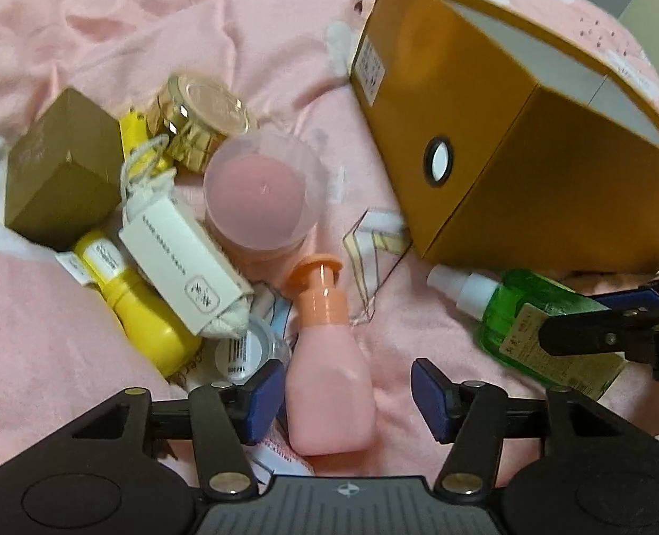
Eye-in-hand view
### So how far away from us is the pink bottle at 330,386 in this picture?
17.5 cm.

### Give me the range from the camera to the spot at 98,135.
16.3 cm.

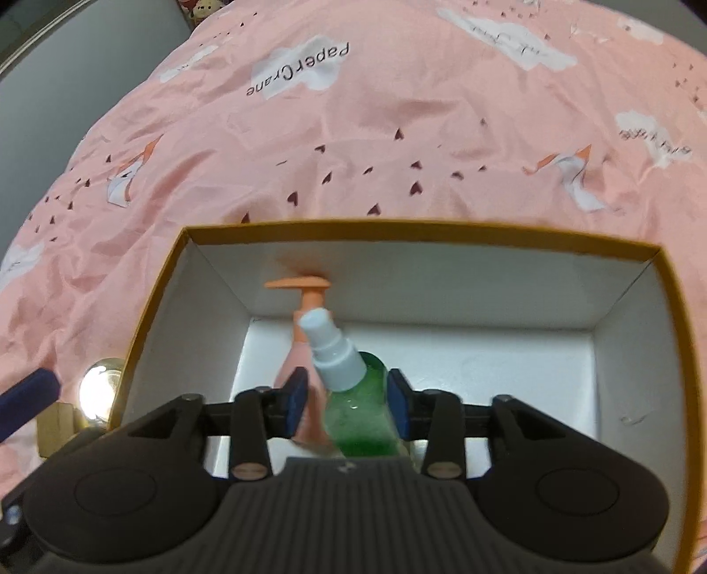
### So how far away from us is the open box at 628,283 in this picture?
15.1 cm.

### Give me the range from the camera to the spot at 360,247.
17.2 cm.

